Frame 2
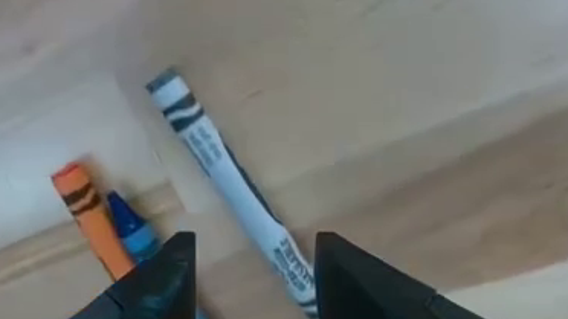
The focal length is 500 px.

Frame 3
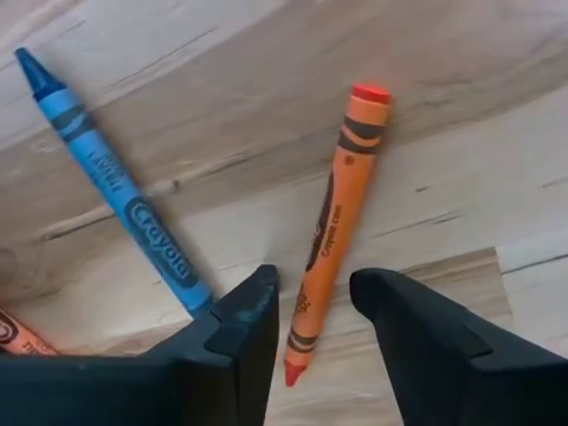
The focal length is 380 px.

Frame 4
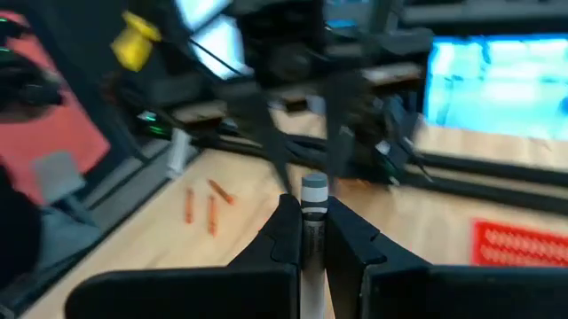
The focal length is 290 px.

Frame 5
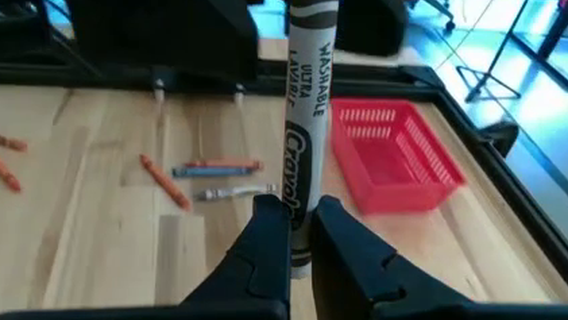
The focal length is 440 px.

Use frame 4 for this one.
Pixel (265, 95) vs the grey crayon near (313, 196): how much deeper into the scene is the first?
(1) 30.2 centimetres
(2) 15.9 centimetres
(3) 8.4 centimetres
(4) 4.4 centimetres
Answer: (3) 8.4 centimetres
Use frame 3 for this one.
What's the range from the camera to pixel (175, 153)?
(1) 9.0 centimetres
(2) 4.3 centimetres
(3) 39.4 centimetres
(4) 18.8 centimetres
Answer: (1) 9.0 centimetres
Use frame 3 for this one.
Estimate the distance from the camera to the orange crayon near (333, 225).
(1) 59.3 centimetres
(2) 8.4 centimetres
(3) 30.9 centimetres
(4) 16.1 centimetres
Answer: (2) 8.4 centimetres
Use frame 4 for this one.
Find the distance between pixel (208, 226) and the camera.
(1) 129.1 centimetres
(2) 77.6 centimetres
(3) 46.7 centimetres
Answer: (3) 46.7 centimetres
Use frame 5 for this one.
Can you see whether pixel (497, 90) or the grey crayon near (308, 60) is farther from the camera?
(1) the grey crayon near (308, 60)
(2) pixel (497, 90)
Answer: (2) pixel (497, 90)
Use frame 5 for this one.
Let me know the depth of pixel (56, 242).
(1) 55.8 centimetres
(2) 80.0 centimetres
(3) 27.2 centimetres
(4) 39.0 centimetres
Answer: (4) 39.0 centimetres
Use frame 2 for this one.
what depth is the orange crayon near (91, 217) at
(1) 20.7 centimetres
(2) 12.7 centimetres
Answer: (2) 12.7 centimetres
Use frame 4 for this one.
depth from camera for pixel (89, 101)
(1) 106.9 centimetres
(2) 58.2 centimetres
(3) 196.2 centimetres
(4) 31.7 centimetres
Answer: (3) 196.2 centimetres
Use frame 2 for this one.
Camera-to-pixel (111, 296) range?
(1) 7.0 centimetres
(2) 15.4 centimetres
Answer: (1) 7.0 centimetres
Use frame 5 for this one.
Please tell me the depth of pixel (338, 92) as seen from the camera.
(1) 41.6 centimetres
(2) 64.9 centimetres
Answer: (2) 64.9 centimetres
